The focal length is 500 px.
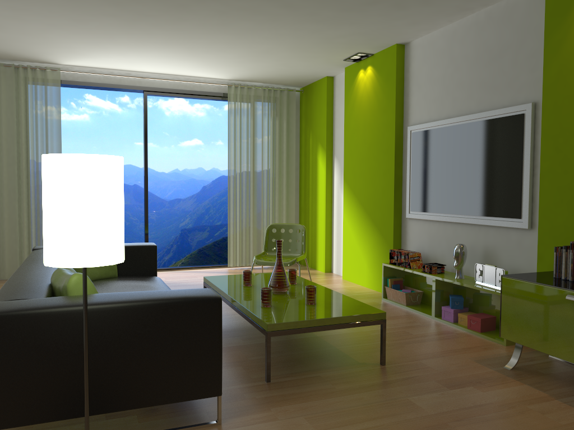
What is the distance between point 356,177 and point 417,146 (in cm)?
112

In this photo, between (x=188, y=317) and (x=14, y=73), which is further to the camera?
(x=14, y=73)

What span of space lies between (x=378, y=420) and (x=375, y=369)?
69cm

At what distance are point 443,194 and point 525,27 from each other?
153cm

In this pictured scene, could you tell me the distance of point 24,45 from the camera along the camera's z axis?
5268mm

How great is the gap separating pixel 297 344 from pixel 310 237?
362 centimetres

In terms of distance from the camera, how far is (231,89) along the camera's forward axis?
692 centimetres

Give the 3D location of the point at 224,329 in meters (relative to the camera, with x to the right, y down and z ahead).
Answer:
(-0.50, 0.92, 3.99)

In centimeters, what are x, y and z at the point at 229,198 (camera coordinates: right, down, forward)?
(-81, -23, 701)

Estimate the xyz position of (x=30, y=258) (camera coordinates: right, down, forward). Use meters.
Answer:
(-1.84, 0.31, 3.57)

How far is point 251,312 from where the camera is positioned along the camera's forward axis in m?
3.15

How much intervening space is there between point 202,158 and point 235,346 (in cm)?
990

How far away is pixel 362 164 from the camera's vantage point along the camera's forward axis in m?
5.78

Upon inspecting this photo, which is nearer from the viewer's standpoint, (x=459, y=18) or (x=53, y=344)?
(x=53, y=344)

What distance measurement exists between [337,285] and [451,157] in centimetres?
212

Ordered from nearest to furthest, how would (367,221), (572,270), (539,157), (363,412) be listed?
1. (363,412)
2. (572,270)
3. (539,157)
4. (367,221)

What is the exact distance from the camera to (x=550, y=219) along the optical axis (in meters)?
3.45

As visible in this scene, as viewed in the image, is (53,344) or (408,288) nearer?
(53,344)

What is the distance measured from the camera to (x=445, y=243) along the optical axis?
4607 mm

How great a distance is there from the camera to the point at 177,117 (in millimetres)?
12800

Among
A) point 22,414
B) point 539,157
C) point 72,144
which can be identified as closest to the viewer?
point 22,414

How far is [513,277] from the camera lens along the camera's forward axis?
10.2 ft

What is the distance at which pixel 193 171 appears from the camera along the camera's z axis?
12.9 meters
